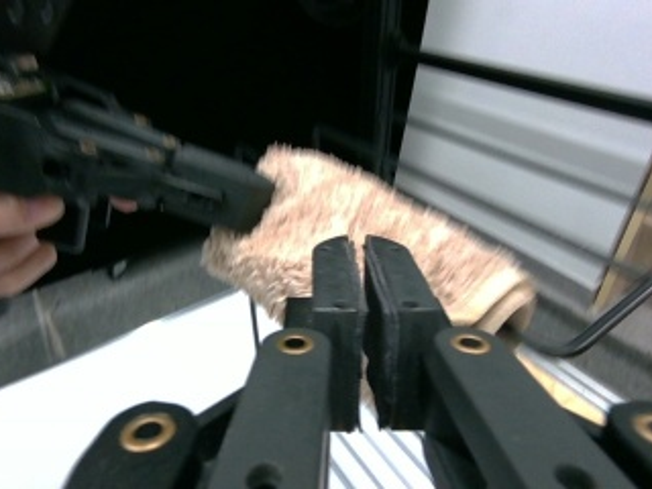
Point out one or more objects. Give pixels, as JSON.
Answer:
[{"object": "fluffy beige towel", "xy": [337, 208]}]

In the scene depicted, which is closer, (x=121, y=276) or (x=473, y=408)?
(x=473, y=408)

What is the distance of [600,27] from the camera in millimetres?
1100

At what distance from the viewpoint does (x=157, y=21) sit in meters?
1.107

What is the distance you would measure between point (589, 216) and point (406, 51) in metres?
0.717

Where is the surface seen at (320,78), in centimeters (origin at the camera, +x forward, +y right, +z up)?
(145.4, -1.8, 54.6)

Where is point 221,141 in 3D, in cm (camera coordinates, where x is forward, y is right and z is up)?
(138.0, -32.9, 32.2)

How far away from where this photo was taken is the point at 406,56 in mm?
1259

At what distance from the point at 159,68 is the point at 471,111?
990 millimetres

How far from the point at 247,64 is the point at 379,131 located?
0.447 meters

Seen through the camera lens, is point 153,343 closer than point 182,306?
Yes

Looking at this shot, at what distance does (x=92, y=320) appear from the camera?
138.3 cm

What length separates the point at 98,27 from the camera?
41.04 inches

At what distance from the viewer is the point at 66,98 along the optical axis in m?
0.182

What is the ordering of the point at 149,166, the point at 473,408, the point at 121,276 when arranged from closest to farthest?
1. the point at 473,408
2. the point at 149,166
3. the point at 121,276

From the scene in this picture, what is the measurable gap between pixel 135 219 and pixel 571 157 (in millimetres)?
1363

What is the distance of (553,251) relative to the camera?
1434 millimetres

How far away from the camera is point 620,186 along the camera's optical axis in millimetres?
1205
